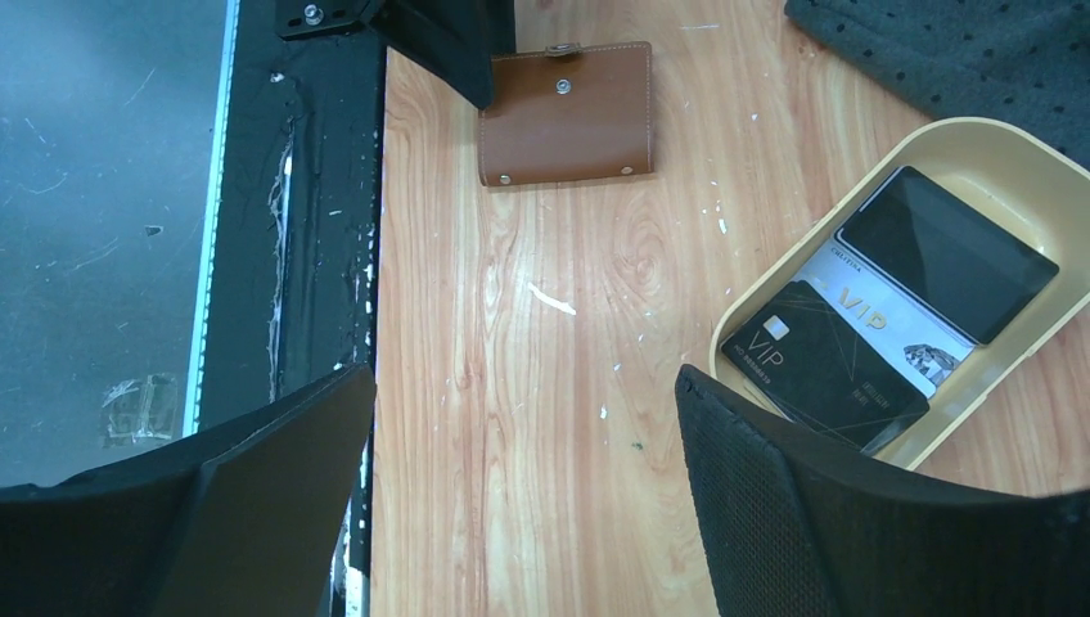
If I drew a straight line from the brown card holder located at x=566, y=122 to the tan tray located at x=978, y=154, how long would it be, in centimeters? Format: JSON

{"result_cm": 21.3}

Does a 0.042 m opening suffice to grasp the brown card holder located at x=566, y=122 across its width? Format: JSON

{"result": false}

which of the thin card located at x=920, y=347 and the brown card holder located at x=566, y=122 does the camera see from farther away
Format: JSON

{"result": "brown card holder"}

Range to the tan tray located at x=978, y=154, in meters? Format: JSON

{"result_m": 0.274}

